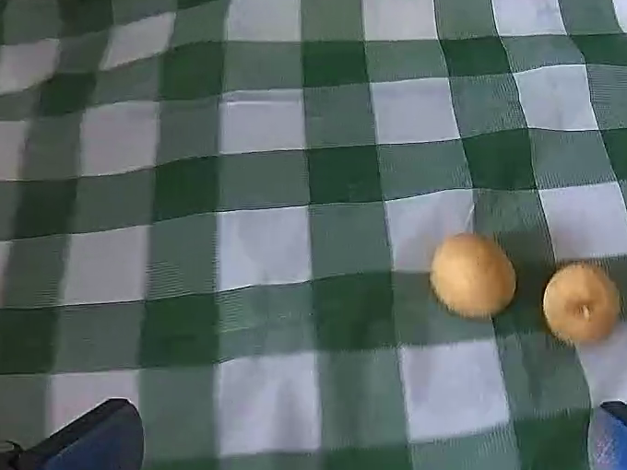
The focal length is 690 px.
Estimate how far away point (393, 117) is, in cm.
26.4
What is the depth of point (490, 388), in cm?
20.9
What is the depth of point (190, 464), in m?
0.197
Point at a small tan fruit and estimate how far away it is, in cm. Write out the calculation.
Position in the image: (473, 277)
Edge pixels: (440, 244), (503, 307)
Size in the image = √((503 - 440)² + (307 - 244)²) = 89 px
Real size ≈ 2.9 cm
Distance = focal length × real size / size in the image = 690 × 2.9 / 89 = 22.5 cm
